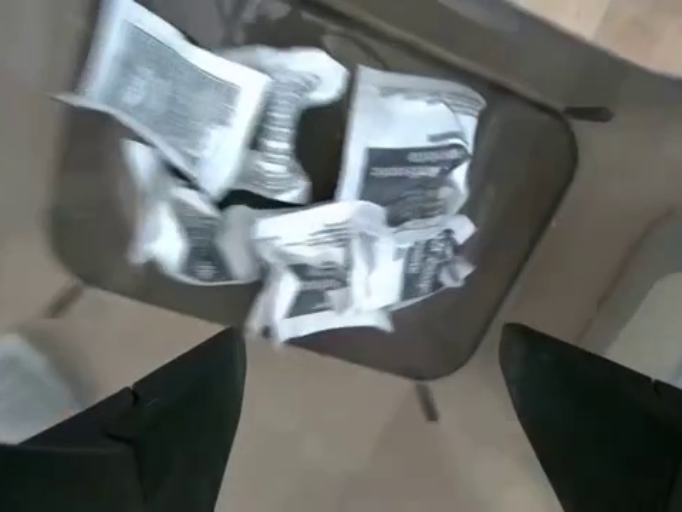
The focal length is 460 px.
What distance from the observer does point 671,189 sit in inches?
6.95

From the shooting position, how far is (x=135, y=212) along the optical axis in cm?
15.8

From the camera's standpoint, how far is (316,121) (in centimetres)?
15.2

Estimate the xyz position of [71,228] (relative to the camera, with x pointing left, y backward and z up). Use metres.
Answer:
(0.094, -0.158, 0.010)

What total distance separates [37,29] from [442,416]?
208 millimetres

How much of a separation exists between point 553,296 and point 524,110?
7.6 cm

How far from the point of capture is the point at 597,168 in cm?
17.0

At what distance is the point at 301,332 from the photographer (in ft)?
0.57

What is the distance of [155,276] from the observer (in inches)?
6.59

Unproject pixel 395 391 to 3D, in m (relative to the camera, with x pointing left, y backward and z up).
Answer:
(-0.023, -0.199, -0.059)

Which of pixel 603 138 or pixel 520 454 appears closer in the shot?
pixel 603 138

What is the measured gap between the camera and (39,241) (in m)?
0.16

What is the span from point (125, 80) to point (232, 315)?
89 millimetres

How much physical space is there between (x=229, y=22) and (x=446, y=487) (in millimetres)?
220

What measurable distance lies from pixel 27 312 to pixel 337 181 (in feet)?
0.41

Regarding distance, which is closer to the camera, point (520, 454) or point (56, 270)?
point (56, 270)

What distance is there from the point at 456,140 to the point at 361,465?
6.00 inches

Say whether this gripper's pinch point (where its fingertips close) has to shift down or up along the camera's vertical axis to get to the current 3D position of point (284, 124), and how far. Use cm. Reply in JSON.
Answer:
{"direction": "up", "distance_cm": 5.9}

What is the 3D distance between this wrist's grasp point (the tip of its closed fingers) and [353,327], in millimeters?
75

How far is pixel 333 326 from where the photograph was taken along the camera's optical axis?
17.6cm

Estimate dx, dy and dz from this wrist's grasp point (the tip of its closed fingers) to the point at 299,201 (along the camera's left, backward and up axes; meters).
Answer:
(0.021, -0.039, 0.038)

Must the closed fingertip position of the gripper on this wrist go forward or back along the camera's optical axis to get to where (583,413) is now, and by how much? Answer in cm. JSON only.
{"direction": "back", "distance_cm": 3.3}

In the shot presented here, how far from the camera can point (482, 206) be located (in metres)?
0.17

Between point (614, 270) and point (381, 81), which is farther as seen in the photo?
point (614, 270)

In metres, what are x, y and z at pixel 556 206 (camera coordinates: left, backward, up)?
(-0.081, -0.174, 0.018)
